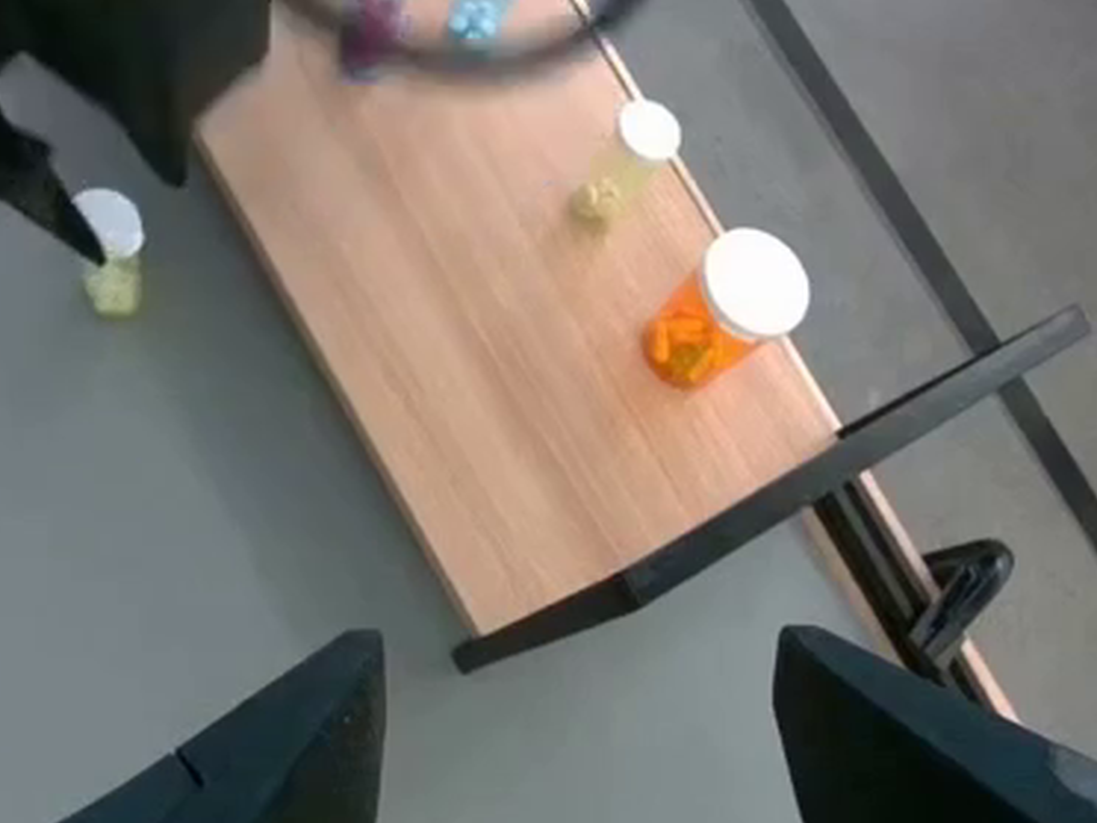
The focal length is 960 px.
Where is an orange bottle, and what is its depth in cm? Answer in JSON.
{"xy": [738, 302], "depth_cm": 36.5}
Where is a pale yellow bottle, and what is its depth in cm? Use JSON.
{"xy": [110, 210], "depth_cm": 34.9}
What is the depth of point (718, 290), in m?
0.365
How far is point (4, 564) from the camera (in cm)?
36.6
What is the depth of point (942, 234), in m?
1.647
